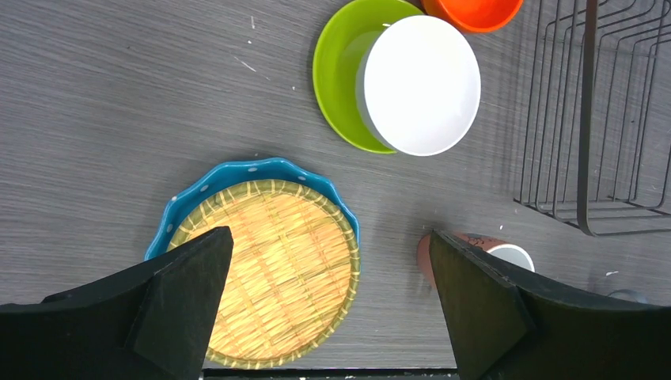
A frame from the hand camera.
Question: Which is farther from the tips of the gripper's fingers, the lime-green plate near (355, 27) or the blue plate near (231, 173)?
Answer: The lime-green plate

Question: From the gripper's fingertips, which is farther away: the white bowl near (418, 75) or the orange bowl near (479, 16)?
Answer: The orange bowl

